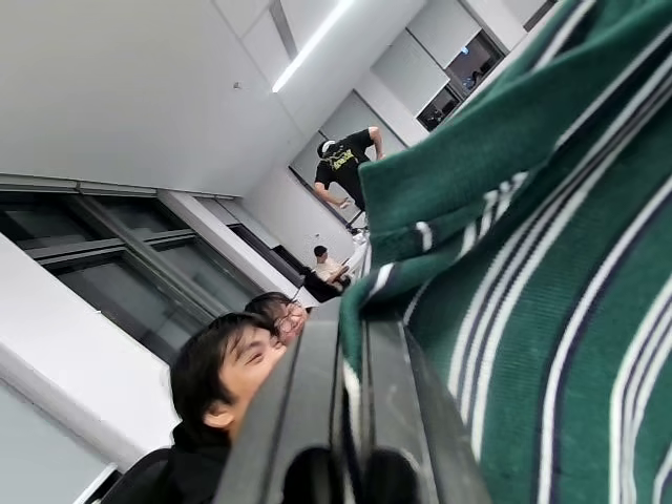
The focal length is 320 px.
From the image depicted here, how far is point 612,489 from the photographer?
0.097 meters

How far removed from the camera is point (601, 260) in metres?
0.097

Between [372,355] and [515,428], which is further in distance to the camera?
[515,428]

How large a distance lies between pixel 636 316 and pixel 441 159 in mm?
82

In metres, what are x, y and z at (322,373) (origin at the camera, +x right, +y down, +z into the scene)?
(-0.004, 0.021, 0.067)

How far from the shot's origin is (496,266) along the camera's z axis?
3.76 inches

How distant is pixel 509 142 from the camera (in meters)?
0.082

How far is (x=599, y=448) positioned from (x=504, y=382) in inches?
1.49

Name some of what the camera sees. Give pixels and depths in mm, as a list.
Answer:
- T-shirt (545, 274): 96 mm

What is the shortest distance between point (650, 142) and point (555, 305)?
5.4cm

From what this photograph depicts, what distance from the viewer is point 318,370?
67 mm

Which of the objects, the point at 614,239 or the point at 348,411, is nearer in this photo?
the point at 348,411

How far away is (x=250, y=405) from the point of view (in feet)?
0.206

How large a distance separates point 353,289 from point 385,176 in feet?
0.103

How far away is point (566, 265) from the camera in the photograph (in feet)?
0.316

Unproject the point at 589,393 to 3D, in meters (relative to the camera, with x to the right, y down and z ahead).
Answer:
(0.077, 0.037, 0.099)

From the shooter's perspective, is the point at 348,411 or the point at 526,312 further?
the point at 526,312

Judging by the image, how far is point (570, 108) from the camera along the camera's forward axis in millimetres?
81
